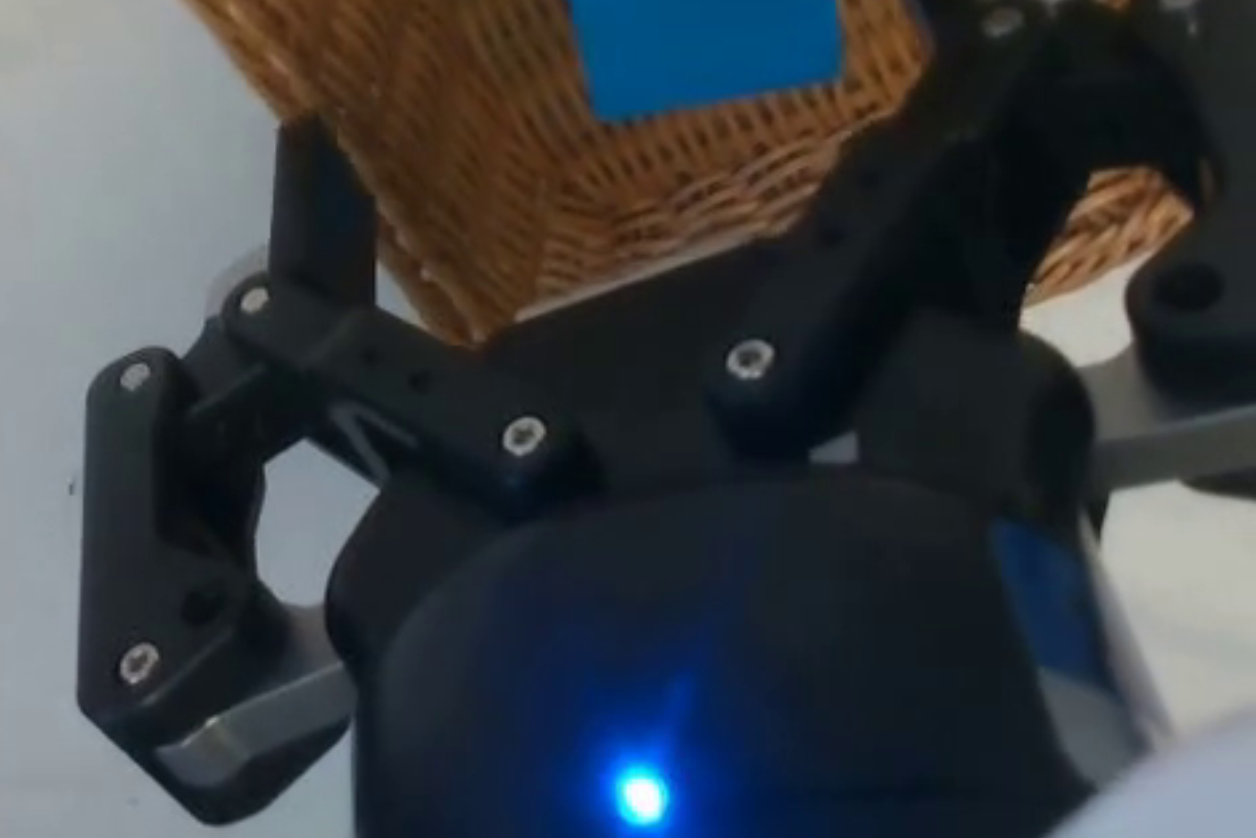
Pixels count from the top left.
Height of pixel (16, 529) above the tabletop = 0.0 inches
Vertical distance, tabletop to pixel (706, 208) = 0.8 inches
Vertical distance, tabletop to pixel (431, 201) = 2.1 inches
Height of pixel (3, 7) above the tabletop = 0.0 inches
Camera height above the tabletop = 13.0 inches
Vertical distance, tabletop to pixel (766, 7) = 2.7 inches
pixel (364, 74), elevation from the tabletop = 1.8 inches
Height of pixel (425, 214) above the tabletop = 2.2 inches
